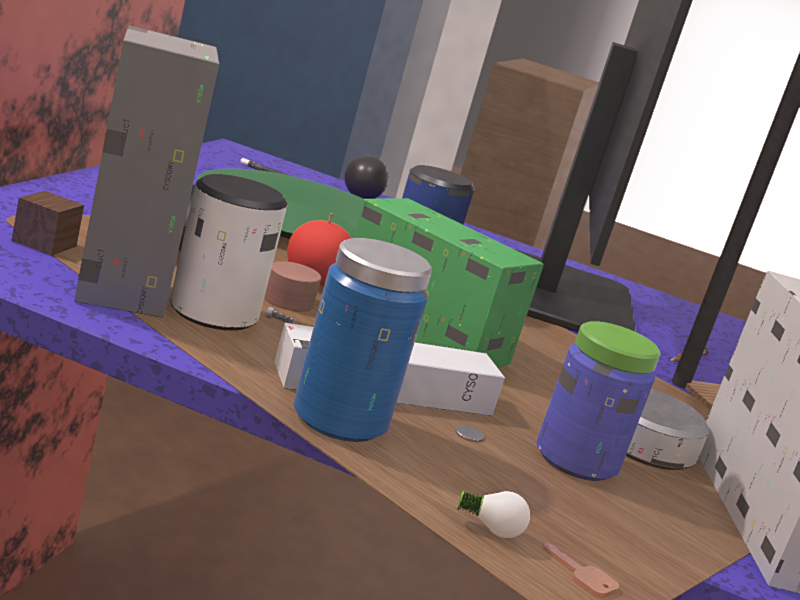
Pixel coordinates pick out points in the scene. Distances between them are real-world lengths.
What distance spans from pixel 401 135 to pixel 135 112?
1871 mm

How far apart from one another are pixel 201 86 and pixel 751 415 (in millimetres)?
477

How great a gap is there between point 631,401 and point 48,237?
499mm

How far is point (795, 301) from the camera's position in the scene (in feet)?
2.617

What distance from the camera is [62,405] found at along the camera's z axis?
1571 mm

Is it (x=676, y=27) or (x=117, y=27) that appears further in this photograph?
(x=117, y=27)

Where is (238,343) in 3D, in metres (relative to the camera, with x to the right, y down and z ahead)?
(-0.127, 0.034, 0.863)

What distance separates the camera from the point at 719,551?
755mm

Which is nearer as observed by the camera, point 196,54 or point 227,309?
point 196,54

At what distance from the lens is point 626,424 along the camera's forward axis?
0.787m

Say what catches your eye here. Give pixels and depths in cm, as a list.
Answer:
- box (462,278): 93.1 cm

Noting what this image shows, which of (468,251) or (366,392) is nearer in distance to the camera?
(366,392)

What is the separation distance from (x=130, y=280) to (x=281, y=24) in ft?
4.968

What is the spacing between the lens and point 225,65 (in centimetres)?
232.0

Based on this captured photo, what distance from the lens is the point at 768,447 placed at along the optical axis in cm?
77.9

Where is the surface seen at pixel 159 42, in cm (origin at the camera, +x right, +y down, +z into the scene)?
(-17.9, -19.2, 81.7)

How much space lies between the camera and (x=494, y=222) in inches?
143.06

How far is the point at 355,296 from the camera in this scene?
2.357ft
